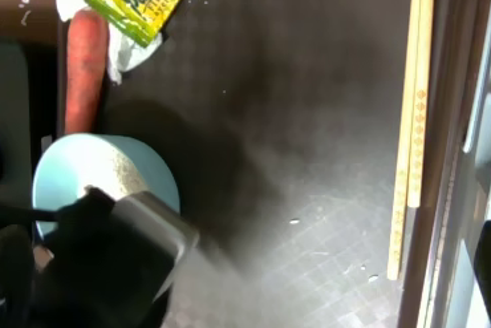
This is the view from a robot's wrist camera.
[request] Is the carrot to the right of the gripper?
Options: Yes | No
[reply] No
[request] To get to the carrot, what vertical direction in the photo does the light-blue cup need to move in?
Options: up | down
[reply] up
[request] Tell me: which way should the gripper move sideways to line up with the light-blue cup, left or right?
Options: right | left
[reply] left
